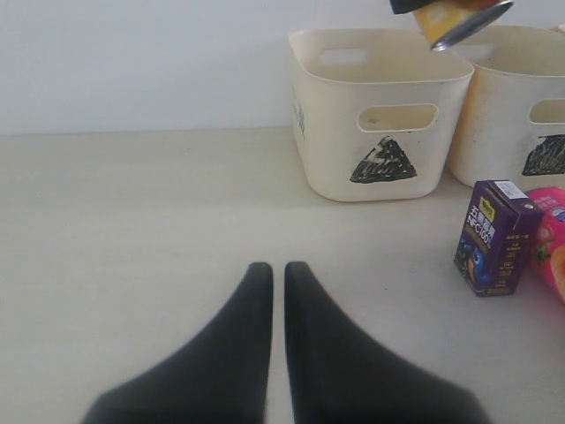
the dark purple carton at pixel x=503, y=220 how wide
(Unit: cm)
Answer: 5.5 cm
